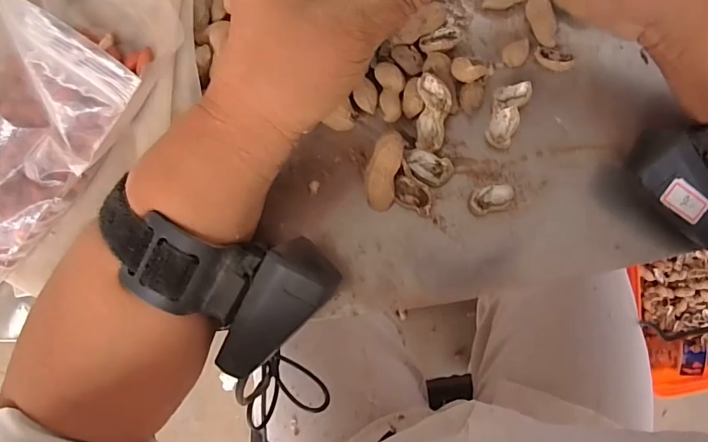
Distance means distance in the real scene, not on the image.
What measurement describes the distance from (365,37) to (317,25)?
0.019 meters

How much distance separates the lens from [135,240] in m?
0.188

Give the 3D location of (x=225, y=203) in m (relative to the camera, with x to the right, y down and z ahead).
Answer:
(-0.051, -0.007, 0.193)

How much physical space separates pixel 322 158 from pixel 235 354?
10.8 cm

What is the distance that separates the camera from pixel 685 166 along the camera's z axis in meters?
0.183

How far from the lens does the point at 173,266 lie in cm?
18.8

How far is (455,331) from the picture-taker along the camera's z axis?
1022 millimetres

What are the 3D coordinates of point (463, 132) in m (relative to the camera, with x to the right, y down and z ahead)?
(0.056, -0.046, 0.250)

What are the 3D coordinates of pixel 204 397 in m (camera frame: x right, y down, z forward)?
(-0.327, 0.383, 0.995)

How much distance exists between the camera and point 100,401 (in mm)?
201

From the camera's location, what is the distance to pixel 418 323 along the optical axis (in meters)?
1.006

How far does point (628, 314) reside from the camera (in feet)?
1.550

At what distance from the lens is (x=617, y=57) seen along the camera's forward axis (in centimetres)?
23.6

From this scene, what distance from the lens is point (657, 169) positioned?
0.187 metres

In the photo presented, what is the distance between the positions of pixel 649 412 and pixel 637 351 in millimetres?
75
